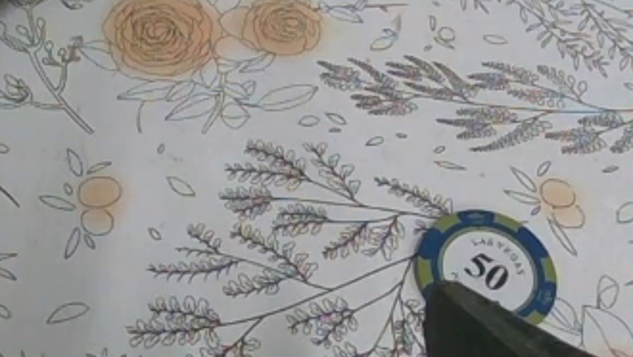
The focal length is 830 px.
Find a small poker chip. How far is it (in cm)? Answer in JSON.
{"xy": [482, 252], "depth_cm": 23.6}
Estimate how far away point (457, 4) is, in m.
0.289
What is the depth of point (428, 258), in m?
0.235
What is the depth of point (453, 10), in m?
0.287
